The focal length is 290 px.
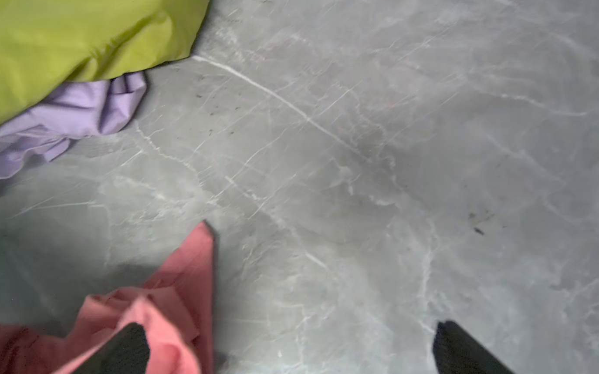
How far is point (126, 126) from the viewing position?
1.074ft

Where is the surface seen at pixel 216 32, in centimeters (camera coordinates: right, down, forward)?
(-9.8, -17.3, 33.5)

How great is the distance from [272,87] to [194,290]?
20.2 centimetres

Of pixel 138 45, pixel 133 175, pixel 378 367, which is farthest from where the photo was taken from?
pixel 133 175

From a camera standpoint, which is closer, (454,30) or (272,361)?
(272,361)

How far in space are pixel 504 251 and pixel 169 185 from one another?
30.3 cm

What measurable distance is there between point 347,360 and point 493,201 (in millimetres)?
166

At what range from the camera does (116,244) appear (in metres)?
0.30

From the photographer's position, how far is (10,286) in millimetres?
307

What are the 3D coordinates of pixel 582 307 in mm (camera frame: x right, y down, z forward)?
(199, 80, 219)

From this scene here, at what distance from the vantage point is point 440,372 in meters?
0.10

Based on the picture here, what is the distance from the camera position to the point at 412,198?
25.6cm

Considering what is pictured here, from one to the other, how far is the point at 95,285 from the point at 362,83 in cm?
32.7

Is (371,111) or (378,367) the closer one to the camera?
(378,367)

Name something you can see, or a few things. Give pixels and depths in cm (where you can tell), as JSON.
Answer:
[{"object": "pink fabric", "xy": [168, 314]}, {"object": "large olive-green garment", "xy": [33, 15], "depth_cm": 23.8}]

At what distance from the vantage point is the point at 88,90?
0.28 metres

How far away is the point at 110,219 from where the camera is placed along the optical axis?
304mm

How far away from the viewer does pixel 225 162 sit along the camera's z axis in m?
0.29
